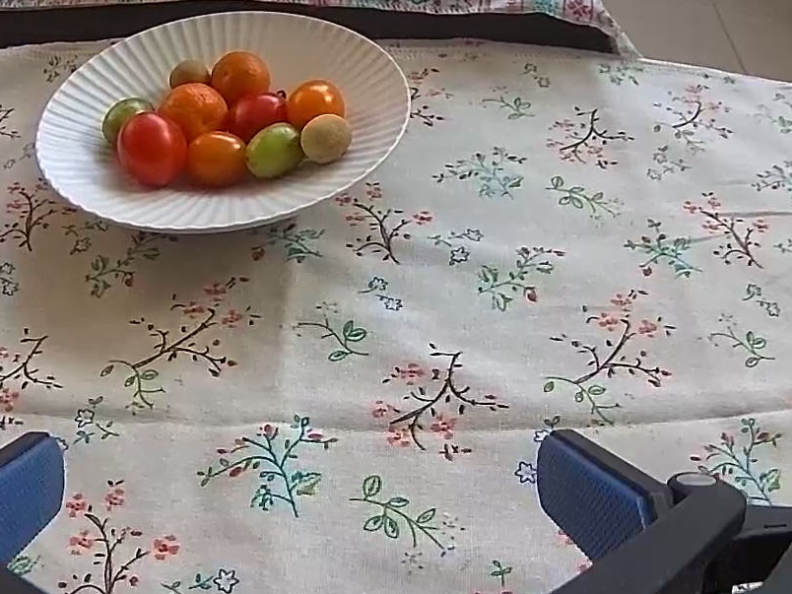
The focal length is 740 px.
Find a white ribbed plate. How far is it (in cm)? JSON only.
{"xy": [302, 48], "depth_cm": 46.4}
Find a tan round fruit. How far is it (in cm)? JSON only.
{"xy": [324, 137], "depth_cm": 38.2}
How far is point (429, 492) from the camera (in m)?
0.28
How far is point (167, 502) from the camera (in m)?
0.29
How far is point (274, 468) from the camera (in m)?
0.29
